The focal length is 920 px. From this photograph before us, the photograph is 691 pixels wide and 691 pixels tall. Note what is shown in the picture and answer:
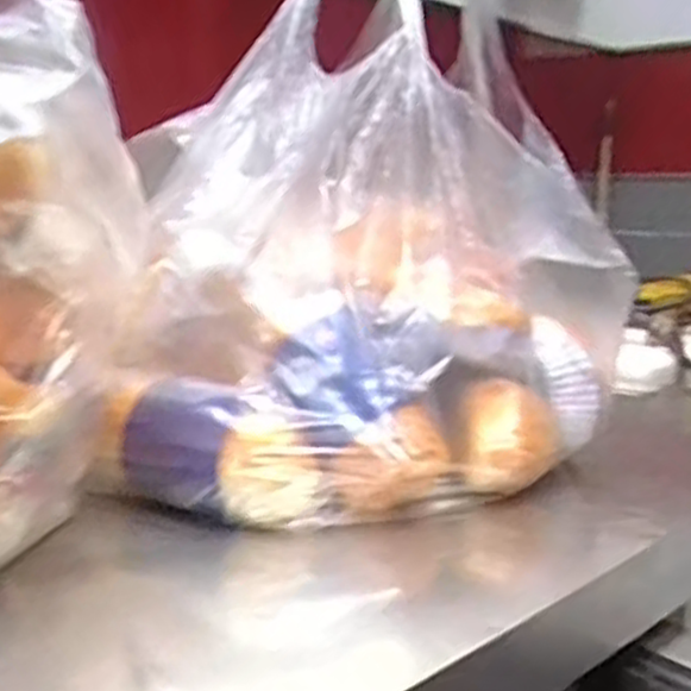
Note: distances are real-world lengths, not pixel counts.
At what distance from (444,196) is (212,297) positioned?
5.49 inches

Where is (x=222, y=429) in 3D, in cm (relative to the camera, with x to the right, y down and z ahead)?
(-6.2, 4.3, 46.2)

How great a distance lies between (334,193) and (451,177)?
0.074 m

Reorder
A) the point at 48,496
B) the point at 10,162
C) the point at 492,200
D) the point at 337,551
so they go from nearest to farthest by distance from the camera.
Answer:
the point at 10,162, the point at 48,496, the point at 337,551, the point at 492,200

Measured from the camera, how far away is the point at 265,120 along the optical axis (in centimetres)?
55.0

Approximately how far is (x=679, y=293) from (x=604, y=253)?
779 millimetres

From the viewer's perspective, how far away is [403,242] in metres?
0.497

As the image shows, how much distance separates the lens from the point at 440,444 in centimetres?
49.5

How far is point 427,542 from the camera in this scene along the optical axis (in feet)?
1.613

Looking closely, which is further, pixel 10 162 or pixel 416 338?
pixel 416 338

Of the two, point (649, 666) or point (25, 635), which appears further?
point (649, 666)

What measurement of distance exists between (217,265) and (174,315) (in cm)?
4.0

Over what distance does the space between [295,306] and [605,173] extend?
63.47 inches

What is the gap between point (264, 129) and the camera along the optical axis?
54.7 cm

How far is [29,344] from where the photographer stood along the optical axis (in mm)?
370

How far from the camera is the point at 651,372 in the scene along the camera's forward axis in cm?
104.6

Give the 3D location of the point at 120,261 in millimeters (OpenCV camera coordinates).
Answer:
(-102, -38, 413)

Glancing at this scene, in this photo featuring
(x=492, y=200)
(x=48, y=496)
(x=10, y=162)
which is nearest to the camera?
(x=10, y=162)

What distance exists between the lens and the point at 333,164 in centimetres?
49.5

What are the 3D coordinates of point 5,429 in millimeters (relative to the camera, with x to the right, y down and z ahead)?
(-134, 33, 354)

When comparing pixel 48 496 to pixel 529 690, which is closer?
pixel 48 496

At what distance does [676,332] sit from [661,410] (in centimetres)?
15.0

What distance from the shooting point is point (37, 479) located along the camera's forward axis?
390 mm
